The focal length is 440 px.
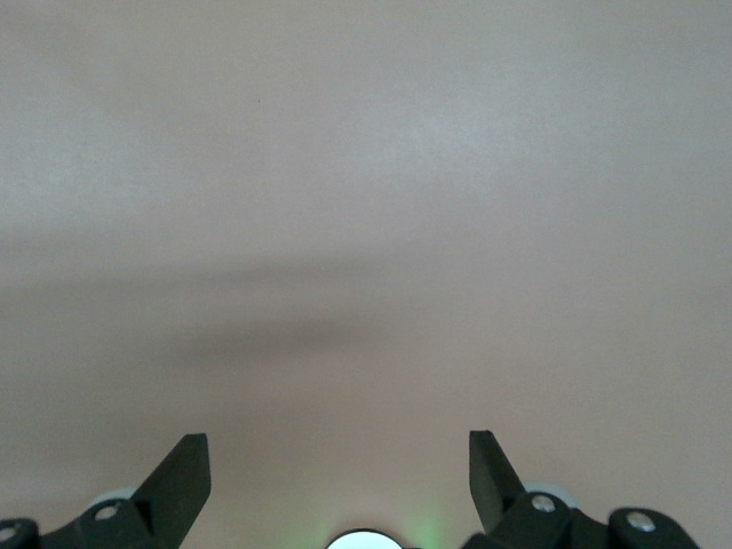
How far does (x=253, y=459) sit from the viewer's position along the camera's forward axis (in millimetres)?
714

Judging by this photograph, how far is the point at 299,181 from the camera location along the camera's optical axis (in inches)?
24.47

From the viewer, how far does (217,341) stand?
67.6 centimetres

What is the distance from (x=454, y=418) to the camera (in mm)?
689

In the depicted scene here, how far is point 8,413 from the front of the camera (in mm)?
704

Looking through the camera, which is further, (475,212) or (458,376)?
(458,376)

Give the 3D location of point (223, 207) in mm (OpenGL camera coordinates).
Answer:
(-208, 98, -632)

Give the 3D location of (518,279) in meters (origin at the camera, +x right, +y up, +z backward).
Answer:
(0.217, -0.005, -0.640)

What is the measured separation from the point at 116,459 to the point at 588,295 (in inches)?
30.95

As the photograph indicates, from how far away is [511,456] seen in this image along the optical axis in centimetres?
69.9

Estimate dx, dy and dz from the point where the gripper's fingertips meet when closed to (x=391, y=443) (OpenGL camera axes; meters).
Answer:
(0.047, -0.205, -0.538)

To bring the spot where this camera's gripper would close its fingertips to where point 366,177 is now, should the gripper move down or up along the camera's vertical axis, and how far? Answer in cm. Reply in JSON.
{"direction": "up", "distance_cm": 19.7}

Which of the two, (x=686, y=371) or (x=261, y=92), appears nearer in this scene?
(x=261, y=92)

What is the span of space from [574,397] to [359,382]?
331 millimetres

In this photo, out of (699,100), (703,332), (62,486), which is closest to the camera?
(699,100)

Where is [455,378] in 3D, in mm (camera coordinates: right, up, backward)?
(132, -155, -675)

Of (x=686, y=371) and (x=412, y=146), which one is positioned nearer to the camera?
(x=412, y=146)

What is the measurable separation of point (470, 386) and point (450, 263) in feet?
0.636

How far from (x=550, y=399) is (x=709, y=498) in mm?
313

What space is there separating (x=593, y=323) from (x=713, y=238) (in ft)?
0.656

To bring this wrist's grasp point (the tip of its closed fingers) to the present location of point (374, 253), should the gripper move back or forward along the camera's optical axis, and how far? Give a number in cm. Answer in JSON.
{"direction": "forward", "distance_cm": 47.7}

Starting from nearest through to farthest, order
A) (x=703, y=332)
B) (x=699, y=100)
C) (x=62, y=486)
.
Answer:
1. (x=699, y=100)
2. (x=703, y=332)
3. (x=62, y=486)

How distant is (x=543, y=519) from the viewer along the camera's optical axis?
0.100 m

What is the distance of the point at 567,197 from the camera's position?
61.4 centimetres

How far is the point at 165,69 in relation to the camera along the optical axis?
59.4 centimetres

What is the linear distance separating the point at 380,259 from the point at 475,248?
0.448 feet

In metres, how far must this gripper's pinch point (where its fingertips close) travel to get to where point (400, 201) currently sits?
0.492
